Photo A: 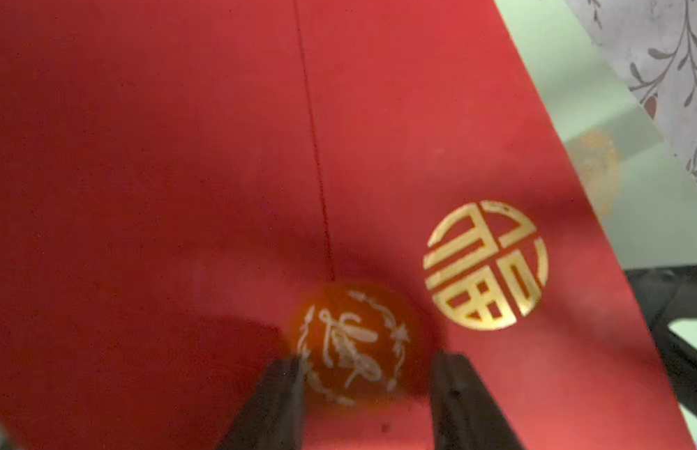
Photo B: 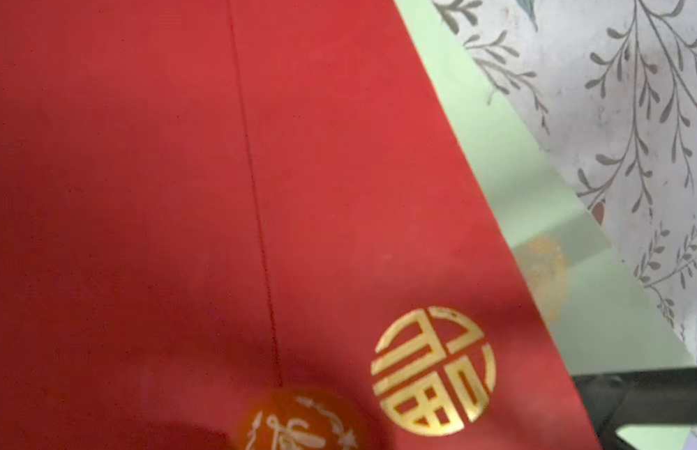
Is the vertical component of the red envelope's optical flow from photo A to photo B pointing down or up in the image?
down

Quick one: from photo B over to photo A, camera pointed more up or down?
down

